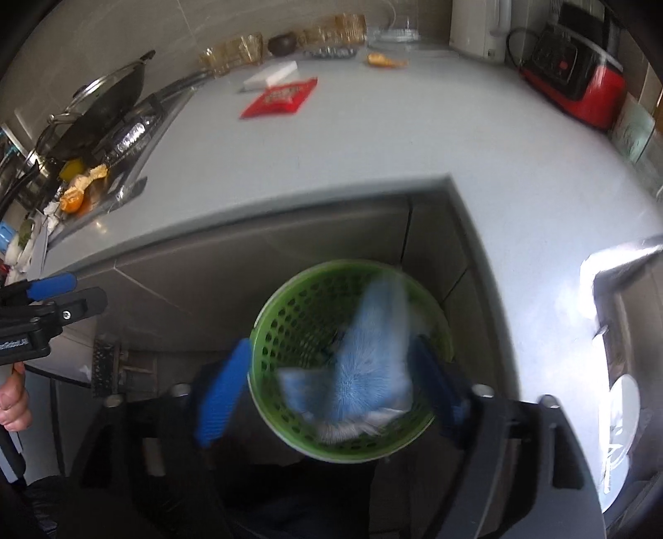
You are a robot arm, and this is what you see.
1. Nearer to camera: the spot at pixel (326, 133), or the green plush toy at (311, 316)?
No green plush toy in view.
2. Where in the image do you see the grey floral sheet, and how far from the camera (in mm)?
Grey floral sheet not visible.
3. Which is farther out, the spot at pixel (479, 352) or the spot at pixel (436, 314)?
The spot at pixel (436, 314).
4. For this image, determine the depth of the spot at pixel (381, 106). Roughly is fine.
272 mm.
